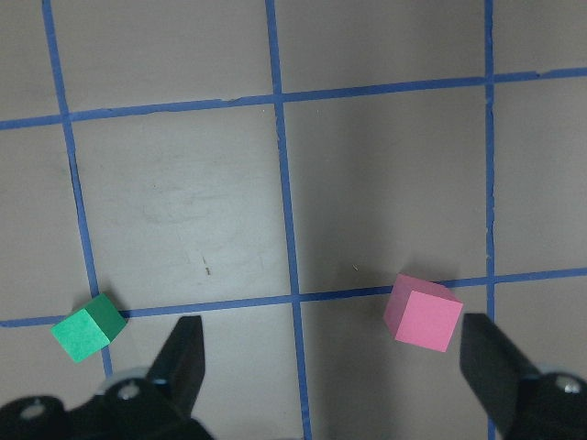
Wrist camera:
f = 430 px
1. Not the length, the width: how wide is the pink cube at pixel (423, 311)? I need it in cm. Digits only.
7.8
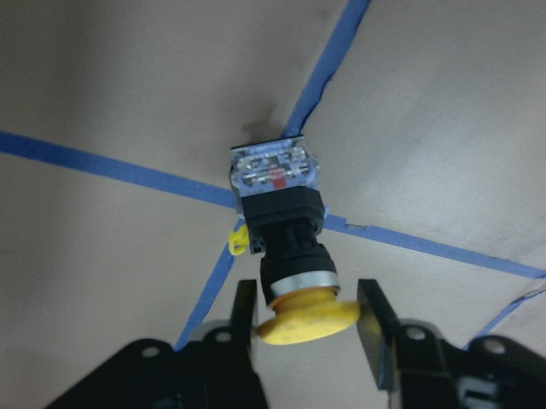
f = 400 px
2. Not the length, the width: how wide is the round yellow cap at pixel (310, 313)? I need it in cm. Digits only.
1.8
